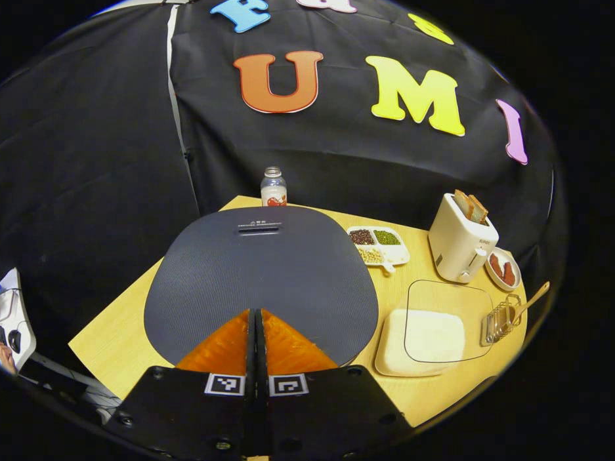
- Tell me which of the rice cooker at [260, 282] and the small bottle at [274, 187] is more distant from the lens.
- It's the small bottle.
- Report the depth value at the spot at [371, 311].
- Close to 6 in.
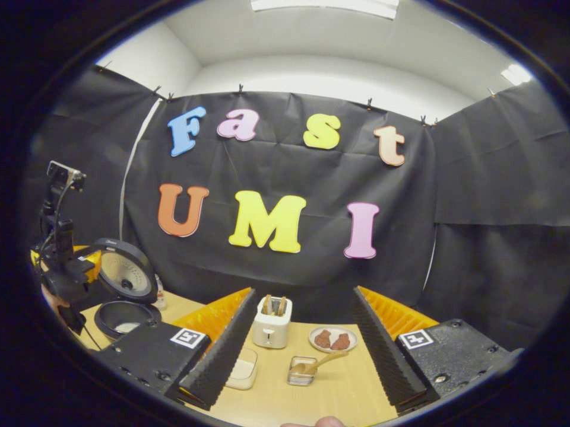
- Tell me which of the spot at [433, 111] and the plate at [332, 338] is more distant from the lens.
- It's the spot at [433, 111].
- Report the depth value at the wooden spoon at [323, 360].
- Close to 13 in.
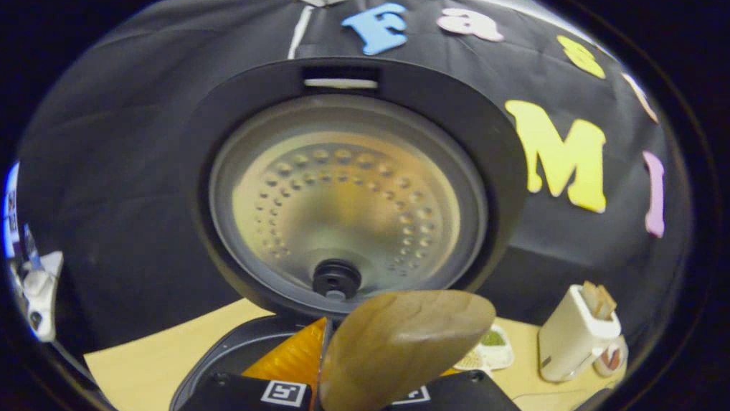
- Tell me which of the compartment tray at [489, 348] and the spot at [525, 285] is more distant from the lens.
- It's the spot at [525, 285].
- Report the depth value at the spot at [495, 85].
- Close to 22 in.
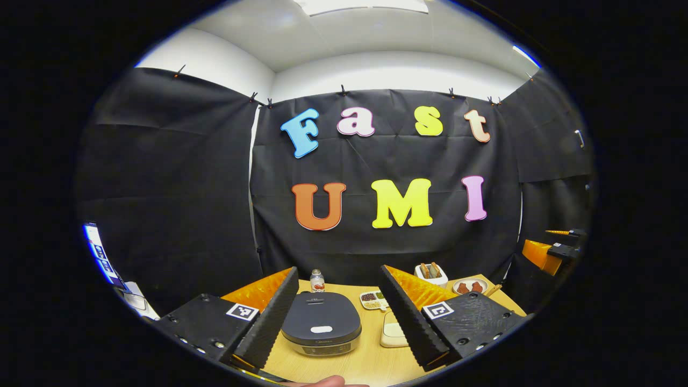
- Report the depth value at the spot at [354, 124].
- Close to 37 in.
